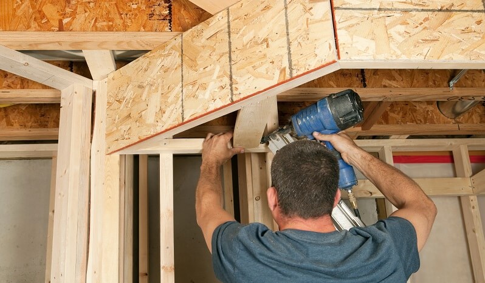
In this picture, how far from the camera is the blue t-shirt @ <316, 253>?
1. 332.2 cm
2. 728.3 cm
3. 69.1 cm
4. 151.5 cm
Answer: 4
